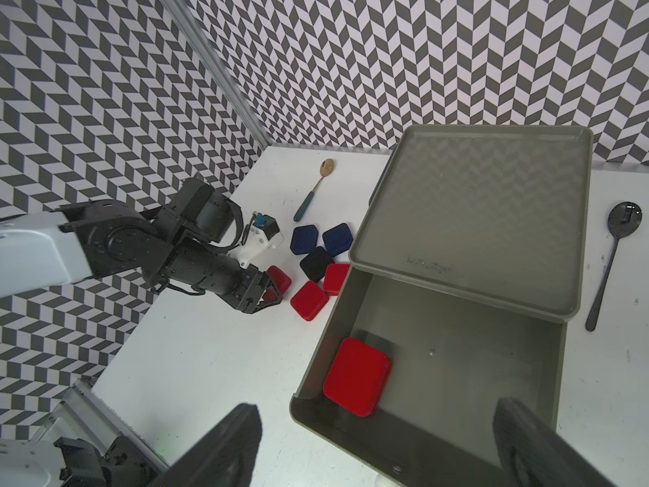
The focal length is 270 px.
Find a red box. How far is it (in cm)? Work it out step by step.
Position in the image: (353, 384)
Edges: (331, 366), (382, 389)
Size in the image = √((382 - 331)² + (389 - 366)²) = 56 px
Real size ≈ 5.3 cm
Depth = focal length · real size / size in the image = 270 · 5.3 / 56 = 25.6 cm
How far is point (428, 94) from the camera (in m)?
0.496
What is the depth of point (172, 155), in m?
0.637
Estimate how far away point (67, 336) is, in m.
0.542
